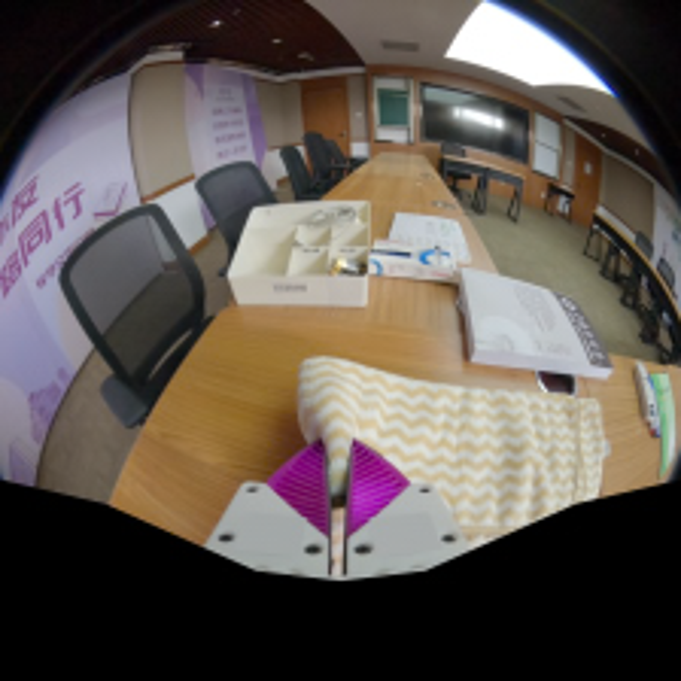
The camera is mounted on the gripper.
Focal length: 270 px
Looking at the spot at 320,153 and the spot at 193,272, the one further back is the spot at 320,153.
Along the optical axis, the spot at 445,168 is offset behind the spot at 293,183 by 142.3 cm.
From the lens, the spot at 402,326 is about 36.5 cm away.
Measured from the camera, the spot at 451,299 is 40.6 cm away.
